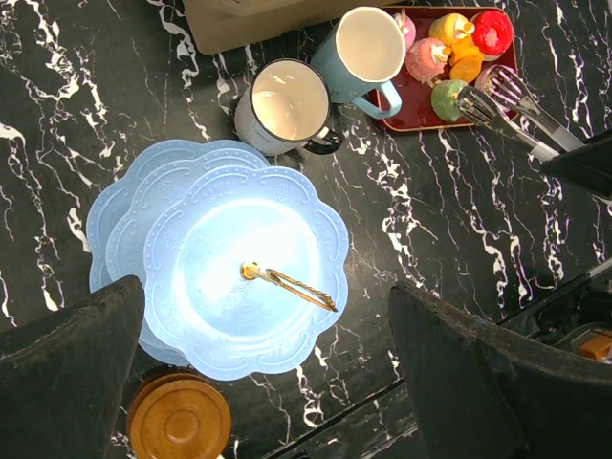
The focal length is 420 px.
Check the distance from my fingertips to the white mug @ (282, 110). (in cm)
31.3 cm
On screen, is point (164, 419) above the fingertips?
no
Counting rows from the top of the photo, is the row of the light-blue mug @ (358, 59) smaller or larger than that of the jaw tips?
smaller
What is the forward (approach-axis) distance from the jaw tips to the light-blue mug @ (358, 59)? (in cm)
34.0 cm
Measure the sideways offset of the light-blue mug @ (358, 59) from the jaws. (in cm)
right: 9.5 cm
